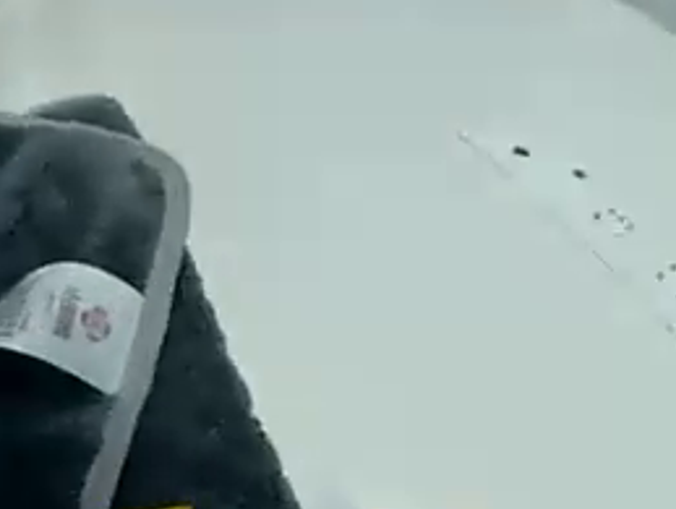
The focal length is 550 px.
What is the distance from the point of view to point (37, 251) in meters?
0.139

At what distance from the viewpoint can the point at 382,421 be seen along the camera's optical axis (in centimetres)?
15.1

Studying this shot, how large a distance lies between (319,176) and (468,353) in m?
0.099

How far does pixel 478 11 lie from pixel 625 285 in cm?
34.2

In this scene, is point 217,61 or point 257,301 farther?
point 217,61

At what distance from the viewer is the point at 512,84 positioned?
344 millimetres

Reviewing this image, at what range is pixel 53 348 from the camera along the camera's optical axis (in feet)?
0.379

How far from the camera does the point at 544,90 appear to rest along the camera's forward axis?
1.147 ft

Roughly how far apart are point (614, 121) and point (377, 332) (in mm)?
269

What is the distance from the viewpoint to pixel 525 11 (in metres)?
0.500

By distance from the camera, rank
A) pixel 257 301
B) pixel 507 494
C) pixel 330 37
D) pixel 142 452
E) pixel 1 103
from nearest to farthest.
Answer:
pixel 142 452 < pixel 507 494 < pixel 257 301 < pixel 1 103 < pixel 330 37

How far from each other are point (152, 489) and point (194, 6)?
0.353 metres

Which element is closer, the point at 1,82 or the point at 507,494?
the point at 507,494

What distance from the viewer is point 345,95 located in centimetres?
28.8

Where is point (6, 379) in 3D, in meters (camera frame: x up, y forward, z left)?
(-0.030, 0.112, 0.078)

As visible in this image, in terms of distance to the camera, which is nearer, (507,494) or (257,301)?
(507,494)

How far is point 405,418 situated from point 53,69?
0.876 ft

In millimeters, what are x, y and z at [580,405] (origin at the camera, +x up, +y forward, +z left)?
(-49, 166, -81)

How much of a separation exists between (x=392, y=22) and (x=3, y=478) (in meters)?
0.389

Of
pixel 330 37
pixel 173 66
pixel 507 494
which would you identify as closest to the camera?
pixel 507 494

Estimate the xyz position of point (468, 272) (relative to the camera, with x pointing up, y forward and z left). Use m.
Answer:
(-0.007, 0.203, -0.049)

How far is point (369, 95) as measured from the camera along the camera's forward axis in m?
0.294

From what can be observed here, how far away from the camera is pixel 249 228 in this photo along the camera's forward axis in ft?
0.656
